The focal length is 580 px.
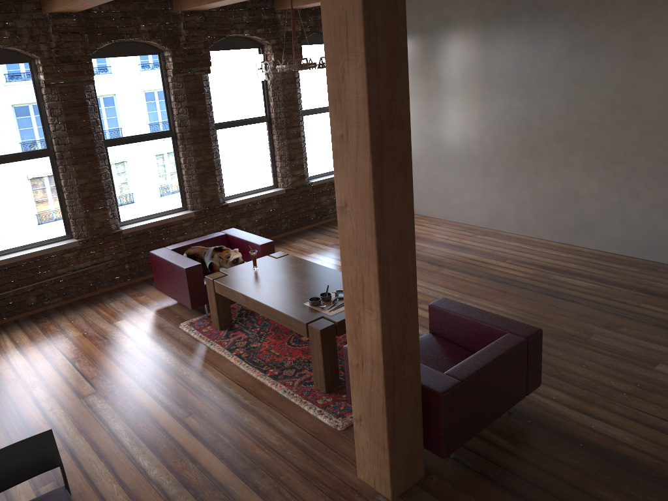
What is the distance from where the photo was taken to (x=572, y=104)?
6772 mm

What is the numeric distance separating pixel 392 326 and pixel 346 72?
1332 millimetres

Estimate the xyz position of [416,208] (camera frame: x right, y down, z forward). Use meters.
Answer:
(1.30, -0.24, 9.07)

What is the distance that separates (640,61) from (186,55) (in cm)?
512

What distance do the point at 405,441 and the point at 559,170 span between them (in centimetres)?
484

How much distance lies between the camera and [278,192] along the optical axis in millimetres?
8333

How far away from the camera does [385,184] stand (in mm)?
2857

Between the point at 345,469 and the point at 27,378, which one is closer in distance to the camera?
the point at 345,469

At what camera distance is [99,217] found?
6721 mm

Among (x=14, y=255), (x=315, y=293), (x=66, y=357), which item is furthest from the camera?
(x=14, y=255)

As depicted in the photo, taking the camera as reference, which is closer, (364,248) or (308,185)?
(364,248)

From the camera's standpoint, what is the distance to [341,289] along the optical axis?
497cm

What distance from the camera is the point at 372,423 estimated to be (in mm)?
3284

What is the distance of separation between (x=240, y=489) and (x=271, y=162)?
5.48 metres

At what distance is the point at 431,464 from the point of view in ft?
11.8

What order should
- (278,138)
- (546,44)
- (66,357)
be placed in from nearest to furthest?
(66,357) → (546,44) → (278,138)

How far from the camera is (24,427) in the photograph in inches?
170

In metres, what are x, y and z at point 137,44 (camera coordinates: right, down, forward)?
(-2.33, -2.12, 6.84)

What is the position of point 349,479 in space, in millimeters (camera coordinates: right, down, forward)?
(94, 1561, 3532)

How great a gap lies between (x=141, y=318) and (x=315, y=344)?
2551 millimetres

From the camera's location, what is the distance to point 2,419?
4.45 metres

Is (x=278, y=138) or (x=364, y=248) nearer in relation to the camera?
(x=364, y=248)

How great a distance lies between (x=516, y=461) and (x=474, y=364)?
656 mm
